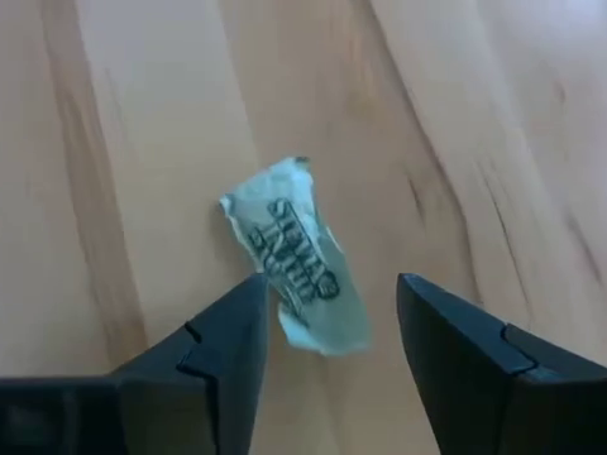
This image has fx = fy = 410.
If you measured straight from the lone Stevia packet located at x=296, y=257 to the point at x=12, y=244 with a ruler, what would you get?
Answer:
about 82 millimeters
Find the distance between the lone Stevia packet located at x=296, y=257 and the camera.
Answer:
about 114 millimeters
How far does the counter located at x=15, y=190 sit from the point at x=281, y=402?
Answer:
about 99 millimeters
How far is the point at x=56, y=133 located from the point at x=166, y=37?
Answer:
about 46 millimeters
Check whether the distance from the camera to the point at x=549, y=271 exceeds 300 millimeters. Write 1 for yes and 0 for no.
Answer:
0
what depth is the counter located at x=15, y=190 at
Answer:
about 120 millimeters
